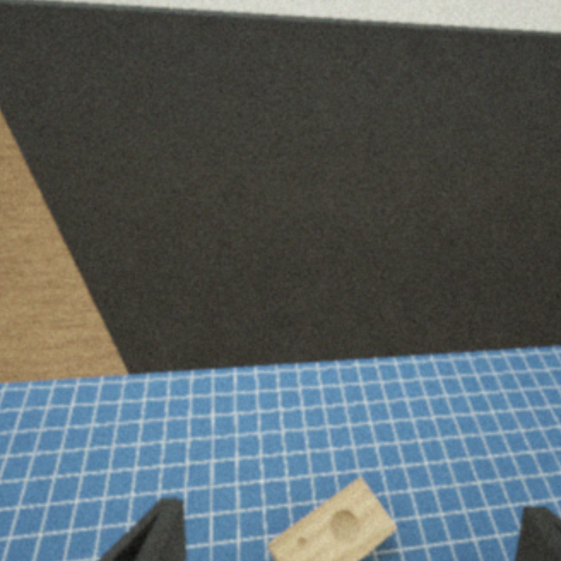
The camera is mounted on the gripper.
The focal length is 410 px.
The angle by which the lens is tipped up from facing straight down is 43 degrees.
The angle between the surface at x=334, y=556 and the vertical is 90 degrees.
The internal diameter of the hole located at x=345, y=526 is 1 inch.
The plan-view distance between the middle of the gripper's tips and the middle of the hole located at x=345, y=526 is 3 inches.
